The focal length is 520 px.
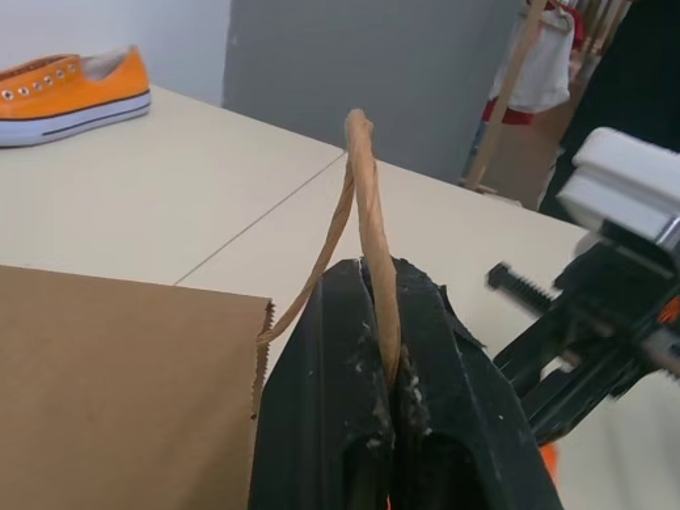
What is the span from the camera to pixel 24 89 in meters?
0.48

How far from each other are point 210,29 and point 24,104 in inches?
17.52

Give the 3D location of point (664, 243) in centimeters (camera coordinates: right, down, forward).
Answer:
(9.3, -0.3, 15.0)

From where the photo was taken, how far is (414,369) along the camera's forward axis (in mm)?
62

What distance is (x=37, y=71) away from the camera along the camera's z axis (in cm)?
49.2

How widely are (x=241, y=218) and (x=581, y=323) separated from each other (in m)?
0.33

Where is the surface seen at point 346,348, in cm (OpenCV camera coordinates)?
(0.1, 1.1, 6.4)

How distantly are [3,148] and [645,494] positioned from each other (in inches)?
22.74

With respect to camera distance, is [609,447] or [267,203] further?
[267,203]

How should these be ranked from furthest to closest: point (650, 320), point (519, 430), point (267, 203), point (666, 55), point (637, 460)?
point (666, 55), point (267, 203), point (637, 460), point (650, 320), point (519, 430)

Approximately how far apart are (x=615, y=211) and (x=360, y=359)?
127 mm

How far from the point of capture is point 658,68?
89.4 centimetres

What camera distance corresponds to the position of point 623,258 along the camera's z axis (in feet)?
0.63

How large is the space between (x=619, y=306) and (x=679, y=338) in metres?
0.02

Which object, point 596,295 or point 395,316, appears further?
point 596,295

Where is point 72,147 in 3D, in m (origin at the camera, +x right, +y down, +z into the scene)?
(-0.269, -0.108, 0.506)

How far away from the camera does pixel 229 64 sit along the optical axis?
918 mm

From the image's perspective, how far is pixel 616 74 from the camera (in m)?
0.91

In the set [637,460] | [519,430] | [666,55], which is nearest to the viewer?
[519,430]

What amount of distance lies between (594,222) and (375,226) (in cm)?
12.5

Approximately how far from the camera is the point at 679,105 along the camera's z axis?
89.5 cm

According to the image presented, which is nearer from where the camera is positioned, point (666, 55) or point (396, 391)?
point (396, 391)

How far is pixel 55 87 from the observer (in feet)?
1.67
